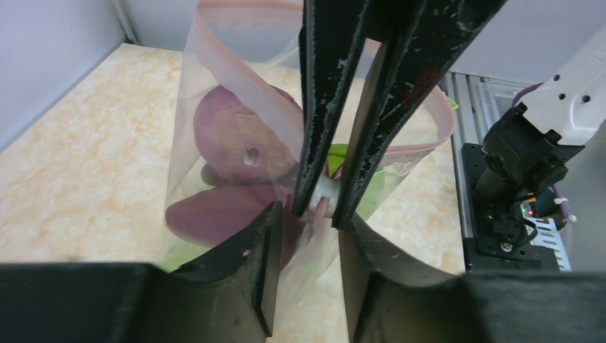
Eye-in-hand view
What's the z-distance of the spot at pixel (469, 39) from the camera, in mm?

Approximately 72 mm.

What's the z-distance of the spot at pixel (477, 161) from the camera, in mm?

Approximately 492 mm.

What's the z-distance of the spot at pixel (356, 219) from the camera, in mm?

Approximately 116 mm.

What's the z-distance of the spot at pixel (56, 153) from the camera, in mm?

Approximately 482 mm.

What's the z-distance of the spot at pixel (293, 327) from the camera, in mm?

Approximately 342 mm.

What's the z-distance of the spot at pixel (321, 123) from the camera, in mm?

Approximately 91 mm.

